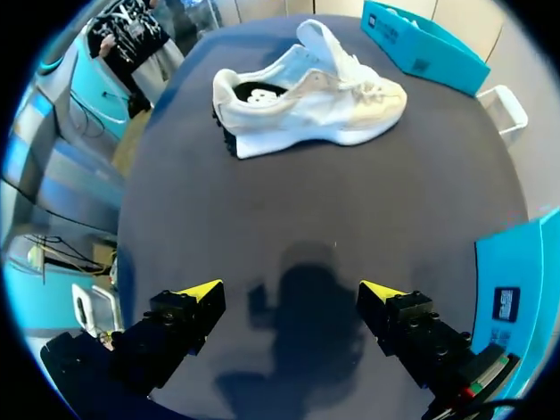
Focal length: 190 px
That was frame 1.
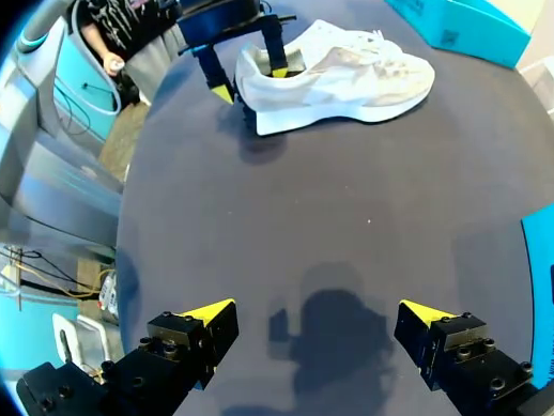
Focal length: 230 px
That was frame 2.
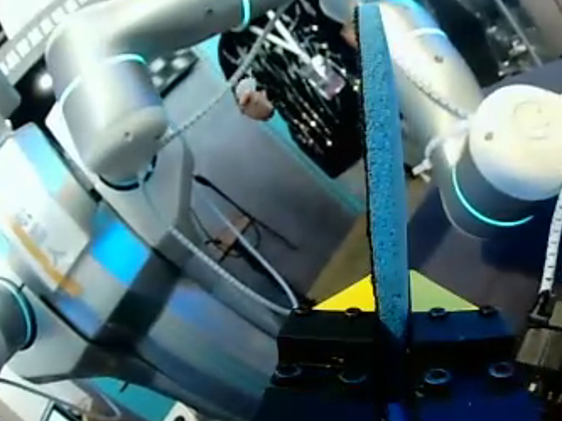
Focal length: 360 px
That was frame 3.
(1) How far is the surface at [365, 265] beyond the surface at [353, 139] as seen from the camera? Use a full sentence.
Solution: The surface at [365, 265] sits deeper in the scene than the surface at [353, 139], by 103.5 centimeters.
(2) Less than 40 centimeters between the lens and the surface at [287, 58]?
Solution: no
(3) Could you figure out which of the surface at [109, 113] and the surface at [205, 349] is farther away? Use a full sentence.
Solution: As for the surface at [109, 113] and the surface at [205, 349], the farther away is the surface at [205, 349].
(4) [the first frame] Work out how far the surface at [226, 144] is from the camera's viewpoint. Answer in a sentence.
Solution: The distance from the camera to the surface at [226, 144] comes out to 28.0 centimeters.
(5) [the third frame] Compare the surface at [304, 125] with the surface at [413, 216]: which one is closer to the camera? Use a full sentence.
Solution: The surface at [304, 125] and the surface at [413, 216] differ in depth, and the closer of them is the surface at [413, 216].
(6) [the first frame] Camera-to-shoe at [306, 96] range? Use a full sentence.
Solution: The z-distance from the camera to the shoe at [306, 96] is 17.5 centimeters.
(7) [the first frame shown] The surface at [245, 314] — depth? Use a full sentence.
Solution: The z-distance from the camera to the surface at [245, 314] is 20.5 centimeters.
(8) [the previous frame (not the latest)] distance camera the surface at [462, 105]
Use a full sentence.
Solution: Looking through the camera, the surface at [462, 105] is about 25.5 centimeters away.
